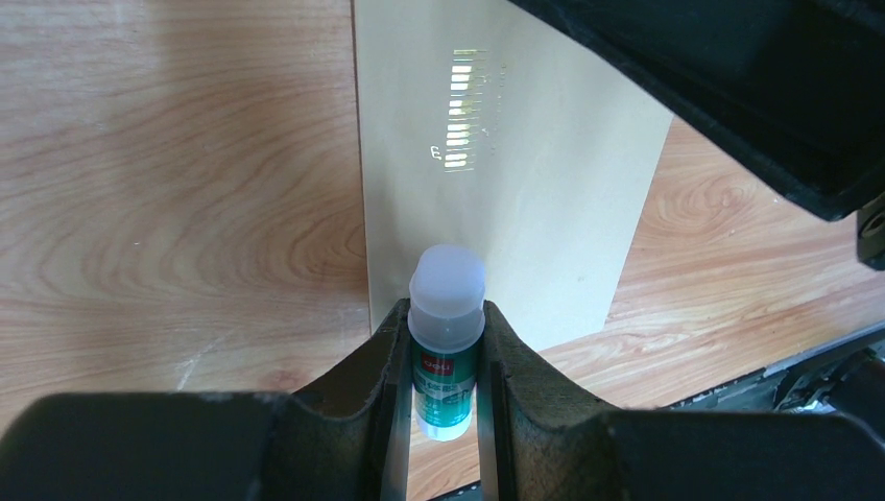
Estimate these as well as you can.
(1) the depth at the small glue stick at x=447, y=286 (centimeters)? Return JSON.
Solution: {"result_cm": 9.9}
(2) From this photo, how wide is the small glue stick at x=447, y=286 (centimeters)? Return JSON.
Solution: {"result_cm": 1.6}
